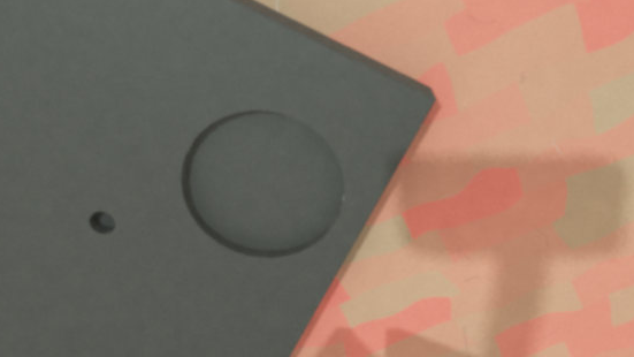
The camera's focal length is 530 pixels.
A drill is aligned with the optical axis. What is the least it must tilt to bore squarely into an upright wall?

about 65°

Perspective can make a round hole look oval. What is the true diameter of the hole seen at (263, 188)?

about 1.7 in

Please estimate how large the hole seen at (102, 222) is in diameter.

about 0.3 in

